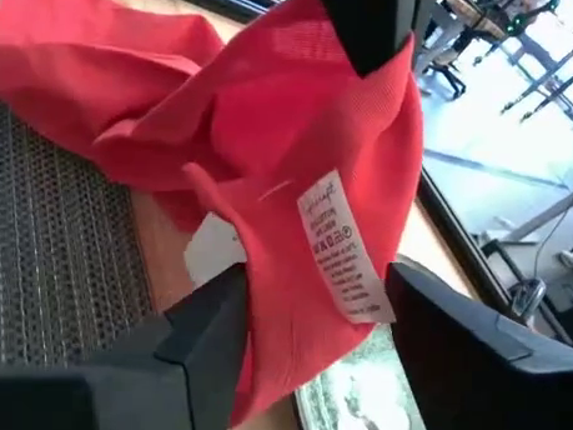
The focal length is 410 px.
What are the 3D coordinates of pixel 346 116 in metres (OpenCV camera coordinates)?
(0.014, -0.024, 0.098)

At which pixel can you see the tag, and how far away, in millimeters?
(343, 246), 100 millimeters

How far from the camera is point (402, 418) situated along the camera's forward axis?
24.2cm

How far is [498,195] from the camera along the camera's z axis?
300.3 centimetres

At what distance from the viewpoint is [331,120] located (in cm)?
10.0

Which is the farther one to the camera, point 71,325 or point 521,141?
point 521,141

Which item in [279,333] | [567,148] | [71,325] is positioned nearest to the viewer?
[279,333]

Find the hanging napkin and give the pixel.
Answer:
[292, 154]

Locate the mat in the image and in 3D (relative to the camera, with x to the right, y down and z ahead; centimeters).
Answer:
(5, 229), at (-13.6, 0.7, 19.6)

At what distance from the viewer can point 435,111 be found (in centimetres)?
343.4

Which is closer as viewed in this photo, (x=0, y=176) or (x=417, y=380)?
(x=417, y=380)

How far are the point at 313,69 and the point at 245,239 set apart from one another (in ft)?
0.199

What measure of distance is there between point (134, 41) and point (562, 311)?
251.0 centimetres

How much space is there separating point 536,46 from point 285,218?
17.148 ft

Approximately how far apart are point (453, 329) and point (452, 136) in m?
3.531

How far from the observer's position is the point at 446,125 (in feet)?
11.107

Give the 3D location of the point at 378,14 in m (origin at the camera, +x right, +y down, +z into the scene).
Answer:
(0.022, -0.048, 0.096)

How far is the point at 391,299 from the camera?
3.93 inches

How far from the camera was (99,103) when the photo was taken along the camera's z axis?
218 millimetres

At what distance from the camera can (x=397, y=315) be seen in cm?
9.6
